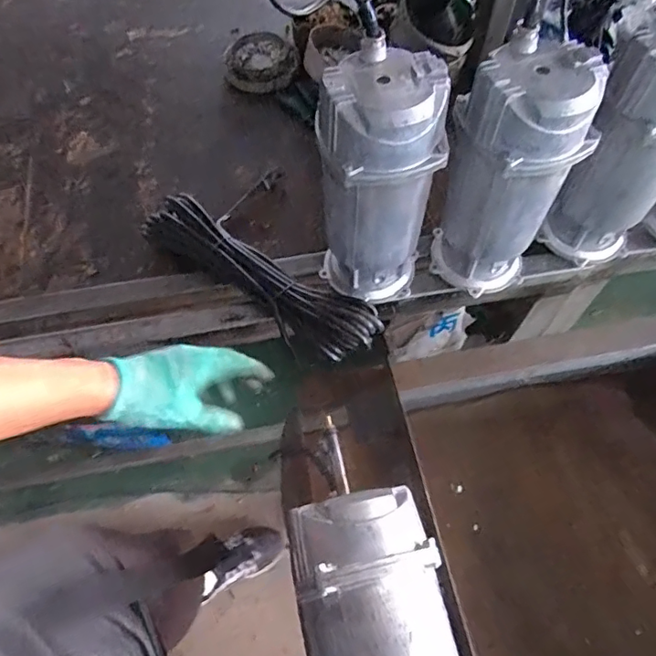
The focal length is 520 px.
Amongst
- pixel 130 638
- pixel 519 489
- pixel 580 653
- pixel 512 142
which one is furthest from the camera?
pixel 519 489

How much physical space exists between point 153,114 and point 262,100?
0.637 ft

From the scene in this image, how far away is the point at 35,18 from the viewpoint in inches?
42.74

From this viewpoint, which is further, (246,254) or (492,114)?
(246,254)

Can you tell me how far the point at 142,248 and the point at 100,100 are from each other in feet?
1.264

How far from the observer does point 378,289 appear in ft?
2.354

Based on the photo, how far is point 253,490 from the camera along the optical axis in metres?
1.378

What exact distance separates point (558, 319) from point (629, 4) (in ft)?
1.864

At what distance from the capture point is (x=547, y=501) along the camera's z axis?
724 mm

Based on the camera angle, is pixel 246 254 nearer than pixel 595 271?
Yes

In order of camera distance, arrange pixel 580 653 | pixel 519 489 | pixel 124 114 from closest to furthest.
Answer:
1. pixel 580 653
2. pixel 519 489
3. pixel 124 114

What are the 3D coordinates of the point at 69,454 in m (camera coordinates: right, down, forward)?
(-0.724, 0.355, 1.466)

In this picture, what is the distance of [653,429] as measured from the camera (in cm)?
73.2

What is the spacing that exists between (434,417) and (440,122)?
0.411 metres

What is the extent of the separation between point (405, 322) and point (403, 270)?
728 mm

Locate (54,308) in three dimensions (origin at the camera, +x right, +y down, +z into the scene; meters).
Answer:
(-0.387, -0.028, 0.740)

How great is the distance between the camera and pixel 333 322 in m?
0.661

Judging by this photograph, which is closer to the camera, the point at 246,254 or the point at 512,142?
the point at 512,142

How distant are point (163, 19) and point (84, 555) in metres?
1.019

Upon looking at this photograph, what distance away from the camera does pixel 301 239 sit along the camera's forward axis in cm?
79.0

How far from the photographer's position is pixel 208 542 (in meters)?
0.536

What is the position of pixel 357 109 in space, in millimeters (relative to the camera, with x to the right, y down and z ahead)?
(28, -206, 491)

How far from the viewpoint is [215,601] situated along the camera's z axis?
1.267 meters
